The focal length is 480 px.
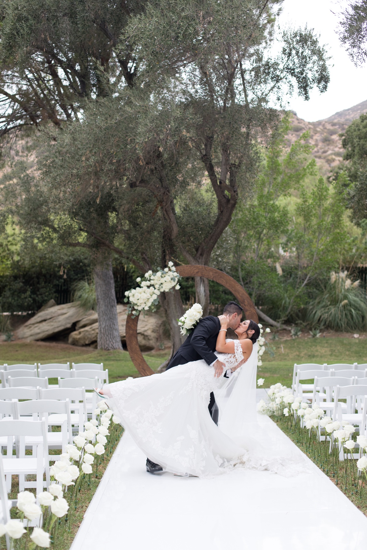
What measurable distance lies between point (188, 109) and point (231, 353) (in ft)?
17.0

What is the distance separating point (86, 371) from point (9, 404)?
8.58 feet

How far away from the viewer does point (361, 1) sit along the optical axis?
812 cm

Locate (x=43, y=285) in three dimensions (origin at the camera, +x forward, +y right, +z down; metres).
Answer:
(17.94, -5.21, 0.40)

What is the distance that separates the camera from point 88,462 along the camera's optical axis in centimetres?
361

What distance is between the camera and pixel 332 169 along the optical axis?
21172 mm

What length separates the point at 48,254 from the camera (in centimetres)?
1254

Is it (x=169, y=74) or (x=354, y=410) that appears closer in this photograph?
(x=354, y=410)

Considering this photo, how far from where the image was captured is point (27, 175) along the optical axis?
11.6 m

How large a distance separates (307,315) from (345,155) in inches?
235

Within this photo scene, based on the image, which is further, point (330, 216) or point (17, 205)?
point (330, 216)

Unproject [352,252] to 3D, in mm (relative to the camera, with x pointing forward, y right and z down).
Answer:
(17203, 6028, -806)

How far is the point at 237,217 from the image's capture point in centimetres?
1549

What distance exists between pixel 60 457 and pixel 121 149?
6.06m

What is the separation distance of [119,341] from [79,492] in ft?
32.7

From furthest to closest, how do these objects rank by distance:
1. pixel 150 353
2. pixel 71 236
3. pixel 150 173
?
pixel 150 353, pixel 71 236, pixel 150 173

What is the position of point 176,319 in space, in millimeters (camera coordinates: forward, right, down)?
(10453, -149, 966)

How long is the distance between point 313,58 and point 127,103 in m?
4.15

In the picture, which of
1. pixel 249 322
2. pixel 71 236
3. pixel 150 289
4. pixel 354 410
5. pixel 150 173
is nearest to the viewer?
pixel 249 322

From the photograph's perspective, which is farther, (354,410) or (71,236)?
(71,236)

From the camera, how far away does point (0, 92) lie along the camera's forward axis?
1166 centimetres

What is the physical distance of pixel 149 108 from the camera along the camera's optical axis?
316 inches

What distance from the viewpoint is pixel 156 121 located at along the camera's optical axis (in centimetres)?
792
